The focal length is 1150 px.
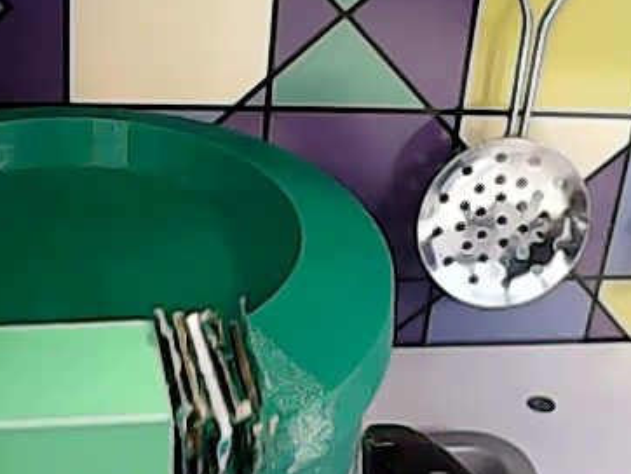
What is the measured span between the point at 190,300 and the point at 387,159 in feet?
0.523

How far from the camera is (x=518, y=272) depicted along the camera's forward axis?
0.339 meters

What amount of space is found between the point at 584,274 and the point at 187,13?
0.511 feet

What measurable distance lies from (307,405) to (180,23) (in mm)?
185

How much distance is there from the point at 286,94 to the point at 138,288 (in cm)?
14.3

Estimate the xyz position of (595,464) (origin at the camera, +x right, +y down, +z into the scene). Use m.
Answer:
(0.082, 0.066, 0.332)

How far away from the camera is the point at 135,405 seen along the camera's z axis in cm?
10.5

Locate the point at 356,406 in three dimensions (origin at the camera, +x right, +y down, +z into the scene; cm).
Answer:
(0.6, 2.4, 16.0)

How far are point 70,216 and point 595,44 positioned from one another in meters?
0.186

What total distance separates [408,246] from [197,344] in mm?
247

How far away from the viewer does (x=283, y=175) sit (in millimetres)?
202

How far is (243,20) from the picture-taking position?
314 mm

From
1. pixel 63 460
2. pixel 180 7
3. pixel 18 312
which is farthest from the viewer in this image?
pixel 180 7

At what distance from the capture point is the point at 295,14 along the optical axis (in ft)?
1.036

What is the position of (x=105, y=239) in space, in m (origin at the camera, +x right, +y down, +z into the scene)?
(-0.037, 0.000, 0.203)

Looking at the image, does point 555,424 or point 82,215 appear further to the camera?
point 555,424

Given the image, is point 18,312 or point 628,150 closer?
point 18,312

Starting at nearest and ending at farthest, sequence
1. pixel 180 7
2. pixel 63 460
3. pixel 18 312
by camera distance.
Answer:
pixel 63 460 < pixel 18 312 < pixel 180 7

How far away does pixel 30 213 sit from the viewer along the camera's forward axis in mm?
206

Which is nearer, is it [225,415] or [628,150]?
[225,415]

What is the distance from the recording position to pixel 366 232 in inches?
7.33

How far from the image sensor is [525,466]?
0.313m

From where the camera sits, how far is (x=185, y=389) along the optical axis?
0.108 meters
